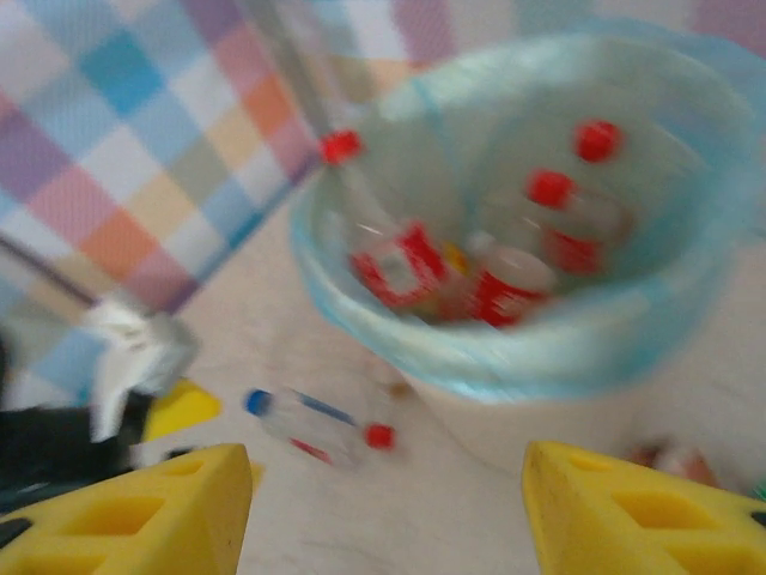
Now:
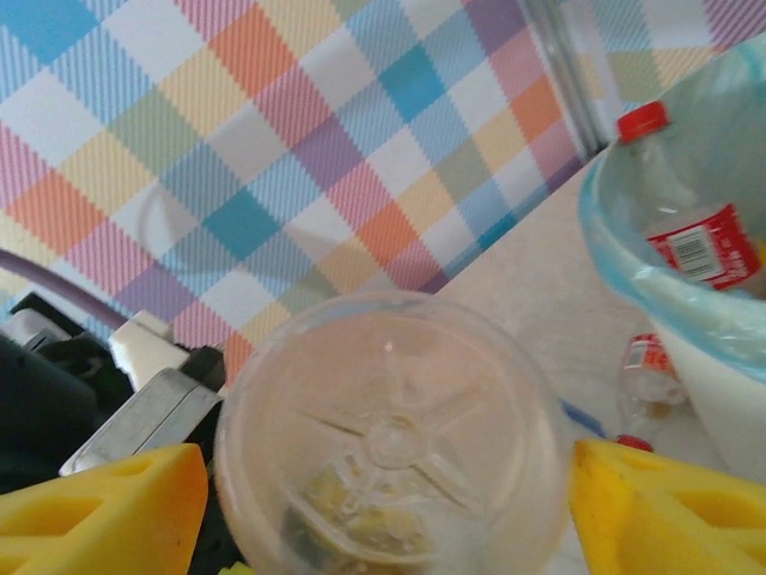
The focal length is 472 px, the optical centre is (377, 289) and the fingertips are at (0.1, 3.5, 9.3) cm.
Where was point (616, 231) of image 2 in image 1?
[324, 263]
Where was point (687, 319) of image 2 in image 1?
[382, 344]
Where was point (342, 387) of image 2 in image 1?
out of view
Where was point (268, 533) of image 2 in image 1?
out of view
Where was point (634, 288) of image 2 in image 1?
[340, 317]
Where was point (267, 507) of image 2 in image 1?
out of view
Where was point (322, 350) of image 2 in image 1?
out of view
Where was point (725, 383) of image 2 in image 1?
[425, 384]
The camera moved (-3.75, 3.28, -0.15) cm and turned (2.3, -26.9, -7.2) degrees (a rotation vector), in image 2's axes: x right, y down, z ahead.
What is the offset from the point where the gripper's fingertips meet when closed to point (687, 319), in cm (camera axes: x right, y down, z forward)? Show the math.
In image 1: (382, 344)
Lens distortion: small
With the camera's turn undone = (382, 344) rotated by (-2.3, 26.9, 7.2) degrees = (613, 387)
Parallax in x = 613 - 687 = -74 px
Pixels from centre = 613 - 377 = 236 px
Depth = (focal length * move right - pixels from centre * move ahead) / parallax = (472 * (-3.75) - 236 * (-0.15)) / (-74) = (-1770 - (-35.4)) / (-74) = -1734.6 / (-74) = 23.4 cm
Right of the camera: about 15.6 cm
Down from the camera: about 1.5 cm
Offset = (right, down, depth) - fingertips = (15.6, 1.5, 23.4) - (0.1, 3.5, 9.3) = (15.5, -2.0, 14.1) cm
Would closing now pinch that exact spot? no
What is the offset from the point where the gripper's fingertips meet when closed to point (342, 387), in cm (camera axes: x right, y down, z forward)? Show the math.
In image 1: out of view, so can't triangulate
Depth: about 9.8 cm
Right of the camera = (x - centre x) * depth / focal length = (342 - 377) * 9.8 / 472 = -0.7 cm
Down from the camera = (y - centre y) * depth / focal length = (387 - 289) * 9.8 / 472 = 2.0 cm
Offset = (right, down, depth) - fingertips = (-0.7, 2.0, 9.8) - (0.1, 3.5, 9.3) = (-0.8, -1.5, 0.5) cm
Would closing now pinch that exact spot? maybe
